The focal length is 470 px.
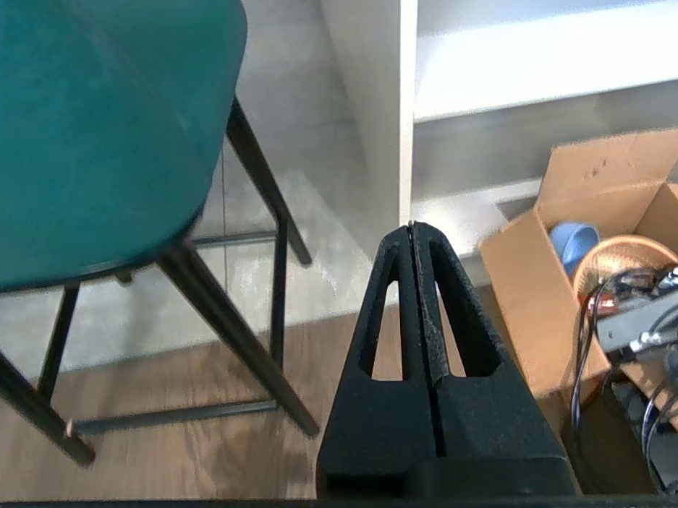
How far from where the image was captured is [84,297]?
3.481 feet

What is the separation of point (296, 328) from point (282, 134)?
603 millimetres

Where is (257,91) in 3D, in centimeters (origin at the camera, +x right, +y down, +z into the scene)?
(-24.2, -49.5, 144.8)

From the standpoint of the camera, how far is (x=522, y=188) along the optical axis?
3.134 ft

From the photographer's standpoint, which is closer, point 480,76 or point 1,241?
point 1,241

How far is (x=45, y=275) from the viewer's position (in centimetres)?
36.8

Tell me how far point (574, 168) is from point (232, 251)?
2.414ft

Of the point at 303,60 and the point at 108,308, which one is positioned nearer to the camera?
the point at 108,308

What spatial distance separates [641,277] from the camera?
2.586 ft

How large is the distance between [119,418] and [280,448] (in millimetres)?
264

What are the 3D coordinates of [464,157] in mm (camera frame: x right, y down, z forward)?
(282, -216, 1028)

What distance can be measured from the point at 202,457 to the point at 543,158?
35.55 inches

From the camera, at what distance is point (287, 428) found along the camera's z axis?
0.850m

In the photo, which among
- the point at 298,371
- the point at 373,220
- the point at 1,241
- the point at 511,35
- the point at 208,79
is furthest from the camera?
the point at 373,220

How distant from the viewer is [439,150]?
104.9cm

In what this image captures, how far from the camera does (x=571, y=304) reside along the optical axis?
2.244ft

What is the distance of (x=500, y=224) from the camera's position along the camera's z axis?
0.909m
